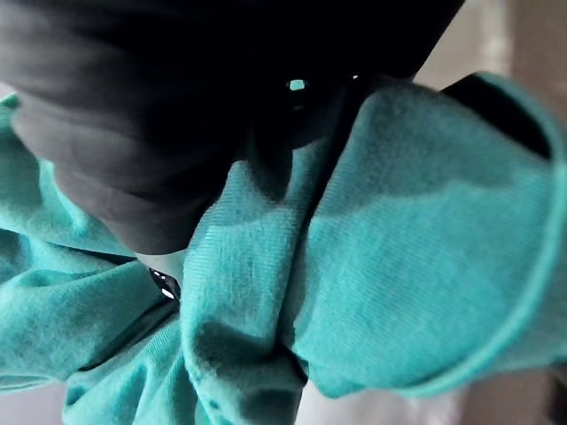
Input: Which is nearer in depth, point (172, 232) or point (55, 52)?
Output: point (55, 52)
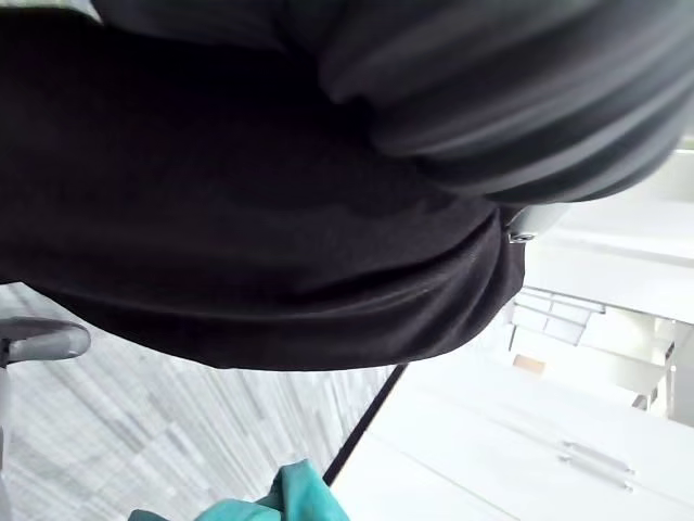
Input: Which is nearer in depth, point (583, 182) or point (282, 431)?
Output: point (583, 182)
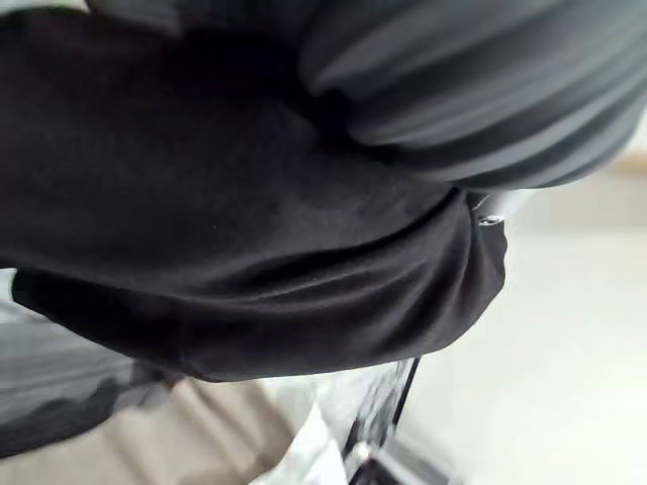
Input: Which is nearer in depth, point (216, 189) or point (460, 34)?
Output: point (460, 34)
